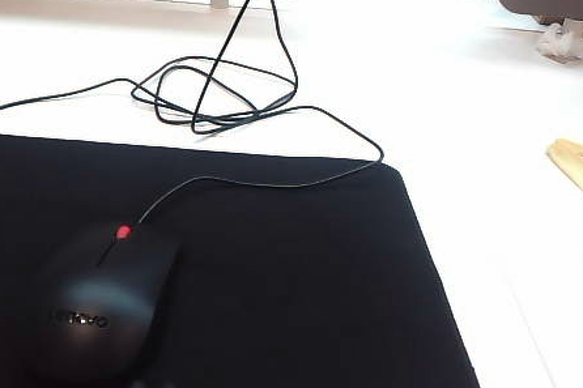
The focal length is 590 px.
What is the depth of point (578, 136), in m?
0.47
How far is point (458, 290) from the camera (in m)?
0.32
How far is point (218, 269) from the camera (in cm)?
31.4
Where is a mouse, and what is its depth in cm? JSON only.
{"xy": [101, 284], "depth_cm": 26.1}
